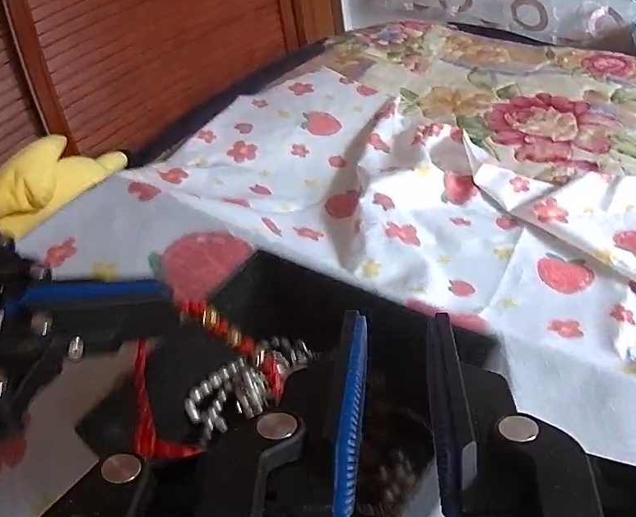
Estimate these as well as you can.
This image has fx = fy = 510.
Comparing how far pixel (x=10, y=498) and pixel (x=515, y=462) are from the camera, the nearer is pixel (x=515, y=462).
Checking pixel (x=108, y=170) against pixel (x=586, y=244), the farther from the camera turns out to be pixel (x=108, y=170).
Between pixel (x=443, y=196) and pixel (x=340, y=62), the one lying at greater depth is pixel (x=340, y=62).
